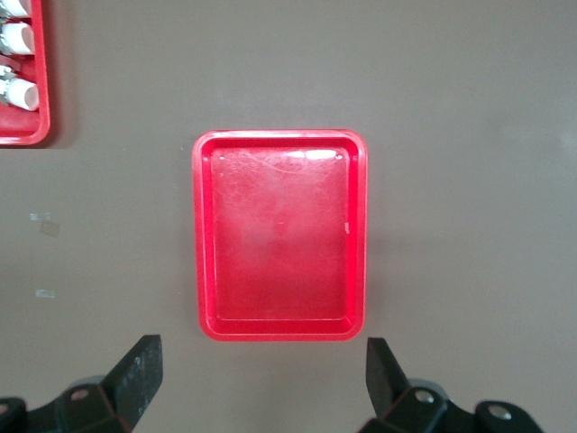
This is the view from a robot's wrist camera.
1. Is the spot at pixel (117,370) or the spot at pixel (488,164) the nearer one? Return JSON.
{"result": "spot at pixel (117,370)"}
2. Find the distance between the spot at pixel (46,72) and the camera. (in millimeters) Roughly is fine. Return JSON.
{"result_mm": 523}
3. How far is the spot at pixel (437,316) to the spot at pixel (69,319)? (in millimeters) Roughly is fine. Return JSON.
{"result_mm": 624}
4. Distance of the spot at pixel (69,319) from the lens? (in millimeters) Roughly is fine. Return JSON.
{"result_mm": 590}
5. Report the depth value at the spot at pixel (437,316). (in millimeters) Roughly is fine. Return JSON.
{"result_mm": 583}
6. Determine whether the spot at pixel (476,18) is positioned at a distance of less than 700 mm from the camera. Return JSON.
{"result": true}
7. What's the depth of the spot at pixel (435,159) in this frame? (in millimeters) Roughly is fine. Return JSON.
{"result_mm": 554}
